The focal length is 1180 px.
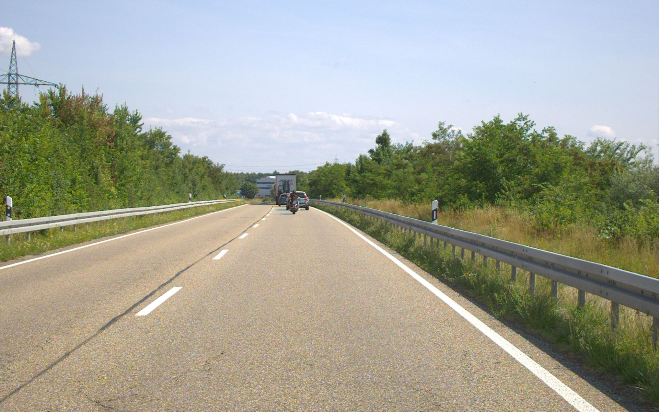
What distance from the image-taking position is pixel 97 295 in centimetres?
1664

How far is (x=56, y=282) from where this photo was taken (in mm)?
19000

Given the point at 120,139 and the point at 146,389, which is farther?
the point at 120,139

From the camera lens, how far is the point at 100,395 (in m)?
8.70

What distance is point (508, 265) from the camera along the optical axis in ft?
57.4

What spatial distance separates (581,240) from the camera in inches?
1080

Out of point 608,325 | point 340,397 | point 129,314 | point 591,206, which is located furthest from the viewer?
point 591,206

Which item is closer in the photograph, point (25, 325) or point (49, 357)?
point (49, 357)

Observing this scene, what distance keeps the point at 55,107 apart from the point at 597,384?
167 feet

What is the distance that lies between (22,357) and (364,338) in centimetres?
337

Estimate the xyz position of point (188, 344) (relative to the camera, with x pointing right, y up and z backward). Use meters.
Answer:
(-1.34, -1.37, -11.40)

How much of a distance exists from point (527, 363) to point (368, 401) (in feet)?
7.62

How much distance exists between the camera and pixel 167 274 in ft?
68.0

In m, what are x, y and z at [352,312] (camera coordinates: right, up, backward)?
(0.31, -1.34, -14.27)

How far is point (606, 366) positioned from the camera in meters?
9.50

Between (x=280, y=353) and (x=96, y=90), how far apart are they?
51910 mm

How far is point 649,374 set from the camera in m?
8.66

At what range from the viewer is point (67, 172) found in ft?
160

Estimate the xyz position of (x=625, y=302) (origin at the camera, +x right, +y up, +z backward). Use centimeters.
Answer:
(270, -91, -1065)

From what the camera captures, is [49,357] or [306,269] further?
[306,269]

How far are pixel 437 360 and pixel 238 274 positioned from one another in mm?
10591

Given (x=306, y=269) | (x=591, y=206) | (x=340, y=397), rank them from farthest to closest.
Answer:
1. (x=591, y=206)
2. (x=306, y=269)
3. (x=340, y=397)

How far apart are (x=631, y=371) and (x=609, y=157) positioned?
130 ft
